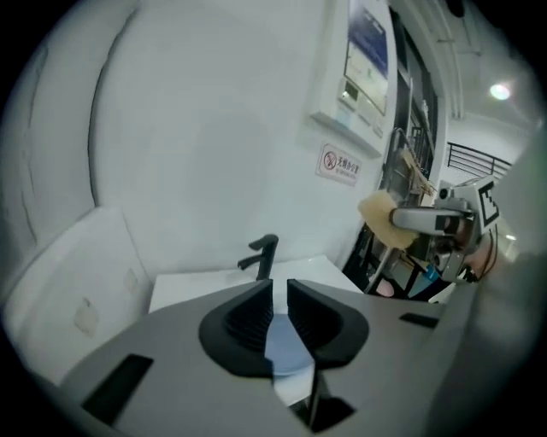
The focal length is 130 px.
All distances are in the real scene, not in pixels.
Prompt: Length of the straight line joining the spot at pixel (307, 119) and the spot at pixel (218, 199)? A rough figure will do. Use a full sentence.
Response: The real-world distance between the spot at pixel (307, 119) and the spot at pixel (218, 199) is approximately 357mm.

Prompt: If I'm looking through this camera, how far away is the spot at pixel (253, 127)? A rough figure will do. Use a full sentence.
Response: The camera depth at the spot at pixel (253, 127) is 293mm.

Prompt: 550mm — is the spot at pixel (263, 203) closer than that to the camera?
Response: yes

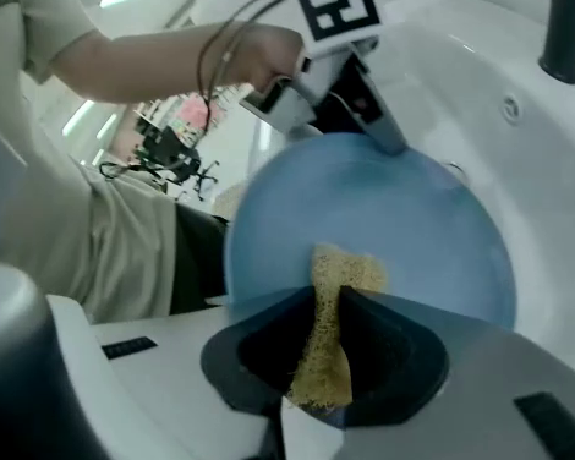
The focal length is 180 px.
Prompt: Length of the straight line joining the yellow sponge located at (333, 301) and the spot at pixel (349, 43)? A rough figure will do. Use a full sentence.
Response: The real-world distance between the yellow sponge located at (333, 301) and the spot at pixel (349, 43) is approximately 176mm.

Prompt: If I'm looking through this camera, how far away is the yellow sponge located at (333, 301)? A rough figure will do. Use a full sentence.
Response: The camera depth at the yellow sponge located at (333, 301) is 109mm.

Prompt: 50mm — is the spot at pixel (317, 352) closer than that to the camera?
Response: no

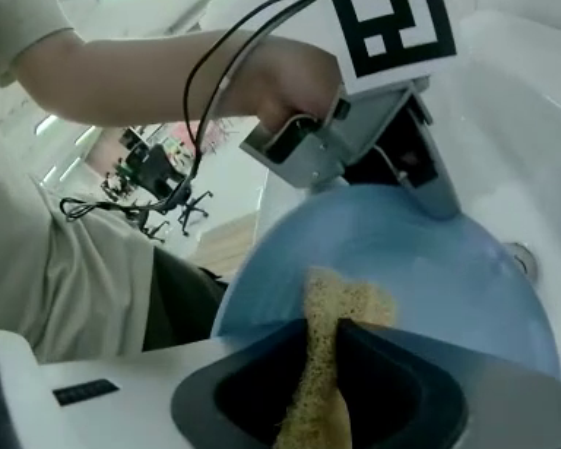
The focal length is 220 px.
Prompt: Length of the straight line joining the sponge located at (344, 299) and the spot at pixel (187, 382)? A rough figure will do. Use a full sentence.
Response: The real-world distance between the sponge located at (344, 299) and the spot at pixel (187, 382) is approximately 79mm.

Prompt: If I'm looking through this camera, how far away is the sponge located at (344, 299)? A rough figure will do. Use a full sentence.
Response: The camera depth at the sponge located at (344, 299) is 108mm.

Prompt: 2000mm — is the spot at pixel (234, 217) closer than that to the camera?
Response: no

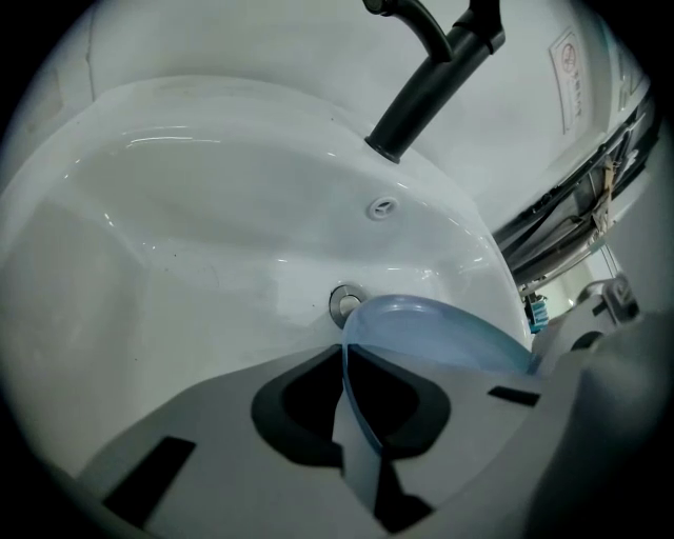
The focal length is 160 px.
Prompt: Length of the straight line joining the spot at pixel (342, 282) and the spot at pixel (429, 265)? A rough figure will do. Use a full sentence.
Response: The real-world distance between the spot at pixel (342, 282) and the spot at pixel (429, 265) is approximately 183mm.

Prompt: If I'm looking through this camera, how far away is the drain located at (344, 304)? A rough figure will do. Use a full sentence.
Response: The camera depth at the drain located at (344, 304) is 192mm.

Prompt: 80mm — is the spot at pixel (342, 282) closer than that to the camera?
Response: no

